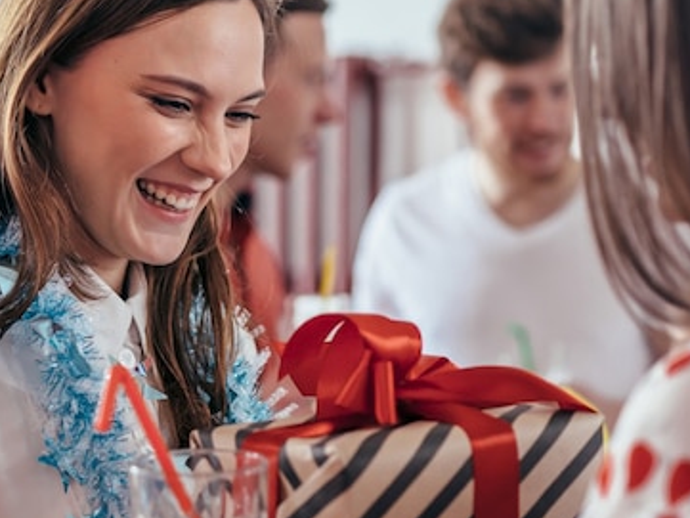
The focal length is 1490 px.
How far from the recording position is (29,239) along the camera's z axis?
1.24 meters

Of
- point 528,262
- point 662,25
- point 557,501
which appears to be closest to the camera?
point 662,25

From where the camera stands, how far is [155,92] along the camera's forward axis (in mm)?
1225

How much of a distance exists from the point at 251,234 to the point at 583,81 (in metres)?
1.46

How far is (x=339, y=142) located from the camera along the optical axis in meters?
4.09

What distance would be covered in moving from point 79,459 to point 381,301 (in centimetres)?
179

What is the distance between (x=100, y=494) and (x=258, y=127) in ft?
4.76

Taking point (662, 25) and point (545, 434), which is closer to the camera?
point (662, 25)

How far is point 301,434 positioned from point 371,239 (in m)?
1.99

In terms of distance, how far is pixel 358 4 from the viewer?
450 cm

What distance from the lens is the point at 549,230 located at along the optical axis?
2.76 metres

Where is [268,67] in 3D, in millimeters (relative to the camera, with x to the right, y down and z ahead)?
(-77, -193, 1512)

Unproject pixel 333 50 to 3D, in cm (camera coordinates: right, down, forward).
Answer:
(-3, -61, 440)

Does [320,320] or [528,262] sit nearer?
[320,320]

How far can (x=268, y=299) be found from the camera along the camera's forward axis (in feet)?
7.01

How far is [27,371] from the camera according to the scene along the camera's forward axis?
1.22 m

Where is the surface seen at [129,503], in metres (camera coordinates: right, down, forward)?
(-0.17, 0.20, 1.19)

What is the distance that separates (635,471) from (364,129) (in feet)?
11.2

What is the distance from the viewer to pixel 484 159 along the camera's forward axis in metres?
2.90

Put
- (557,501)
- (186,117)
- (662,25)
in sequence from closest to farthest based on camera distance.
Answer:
(662,25), (557,501), (186,117)

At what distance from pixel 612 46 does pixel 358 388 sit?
0.33 metres

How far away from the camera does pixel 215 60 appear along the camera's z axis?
1.25m

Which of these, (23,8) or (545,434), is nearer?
(545,434)
